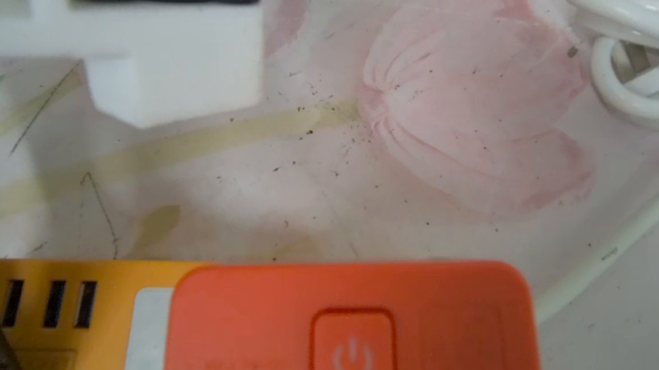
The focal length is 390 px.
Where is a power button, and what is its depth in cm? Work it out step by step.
Pixel: (351, 369)
Edge pixels: (311, 358), (395, 358)
Apparent span = 395 - 311 = 84 px
Actual span: about 1.2 cm
Depth = focal length * actual span / apparent span = 390 * 1.2 / 84 = 5.6 cm
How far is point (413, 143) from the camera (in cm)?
16.8
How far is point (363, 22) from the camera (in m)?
0.185
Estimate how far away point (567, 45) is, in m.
0.183
